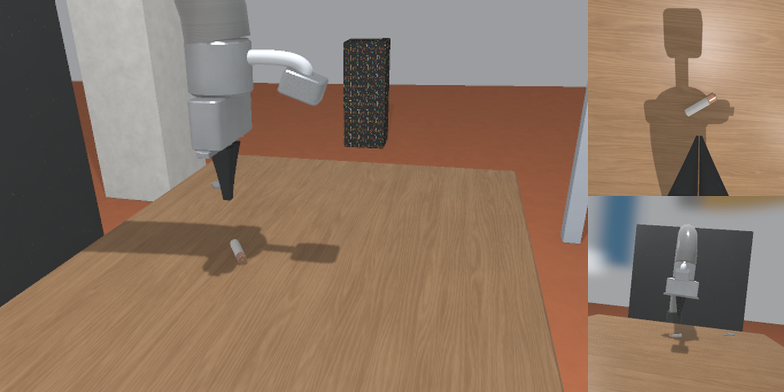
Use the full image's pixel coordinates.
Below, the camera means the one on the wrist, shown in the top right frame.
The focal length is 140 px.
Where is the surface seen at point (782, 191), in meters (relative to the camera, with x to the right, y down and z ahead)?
(0.174, 0.167, 0.243)

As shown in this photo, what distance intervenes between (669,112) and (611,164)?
13.3 cm

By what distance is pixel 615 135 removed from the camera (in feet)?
0.71

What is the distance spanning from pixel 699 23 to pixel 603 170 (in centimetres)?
26.4

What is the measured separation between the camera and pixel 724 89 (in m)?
0.18

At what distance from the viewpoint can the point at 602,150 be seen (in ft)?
0.75

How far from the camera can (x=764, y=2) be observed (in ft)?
0.48

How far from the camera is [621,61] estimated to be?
17.8 centimetres

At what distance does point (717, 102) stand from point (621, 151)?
0.16 meters

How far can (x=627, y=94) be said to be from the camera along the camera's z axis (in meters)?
0.19

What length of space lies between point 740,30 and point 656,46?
98mm

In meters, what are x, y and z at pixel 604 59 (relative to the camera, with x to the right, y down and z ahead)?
(-0.096, -0.046, 0.179)

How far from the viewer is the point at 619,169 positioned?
24.2 cm

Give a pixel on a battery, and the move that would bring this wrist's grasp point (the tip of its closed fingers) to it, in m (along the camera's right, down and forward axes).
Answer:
[700,104], offset (0.007, -0.030, 0.049)

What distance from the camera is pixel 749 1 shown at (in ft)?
0.48
